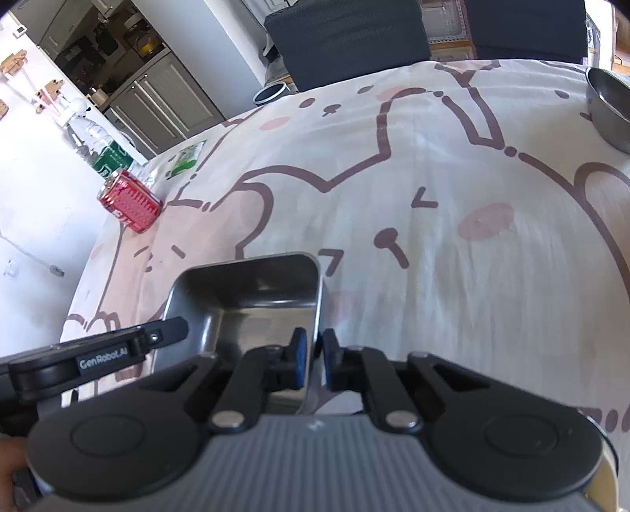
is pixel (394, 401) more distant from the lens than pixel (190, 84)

no

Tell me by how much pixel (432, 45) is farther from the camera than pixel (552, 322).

about 1159 mm

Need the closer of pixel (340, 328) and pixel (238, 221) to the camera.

pixel (340, 328)

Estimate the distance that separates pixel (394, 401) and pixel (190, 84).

about 2391 mm

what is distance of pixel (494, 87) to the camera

about 248 mm

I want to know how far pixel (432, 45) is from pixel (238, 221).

about 1831 mm

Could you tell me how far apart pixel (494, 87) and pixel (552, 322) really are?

about 278 mm

